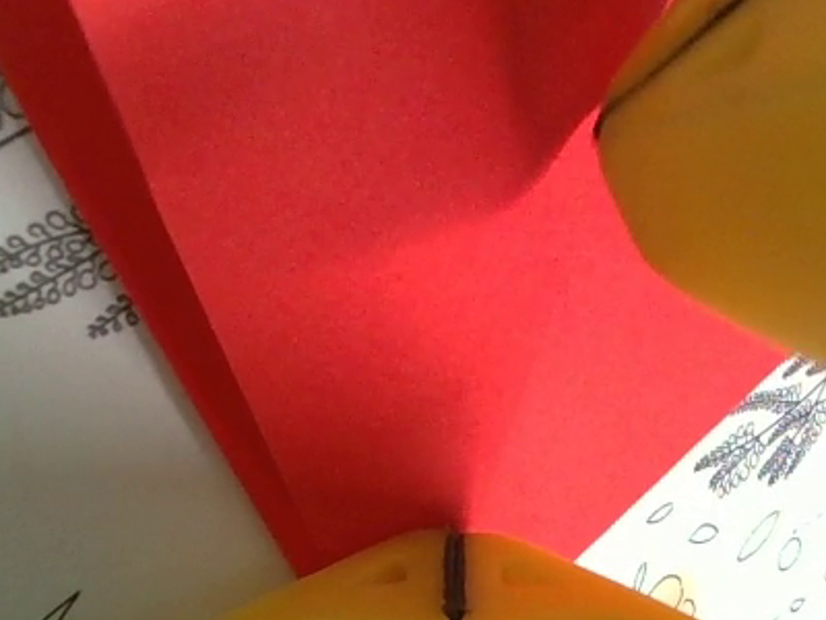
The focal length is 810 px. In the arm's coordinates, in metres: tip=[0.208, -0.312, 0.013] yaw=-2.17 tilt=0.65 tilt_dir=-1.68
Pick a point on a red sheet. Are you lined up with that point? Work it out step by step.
Red sheet: at (308, 34)
Where the gripper would land if it went straight down: (443, 566)
Gap right in the picture ≈ -0.017 m
Gap up in the picture ≈ 0.059 m
Picture right, in the arm's axes = (cos(yaw), sin(yaw)) = (cos(-2.17), sin(-2.17)) = (-0.564, -0.826)
Picture up, in the arm's axes = (-sin(yaw), cos(yaw)) = (0.826, -0.564)
Move = gap right · picture right + gap up · picture up = -0.017 · (-0.564, -0.826) + 0.059 · (0.826, -0.564) = (0.058, -0.019) m
New position = tip + move = (0.208, -0.312) + (0.058, -0.019) = (0.266, -0.331) m
Length of the move = √(0.058² + (-0.019)²) = 0.061 m
Lined up (within 0.02 m)? 0.061 ≥ 0.02, so no
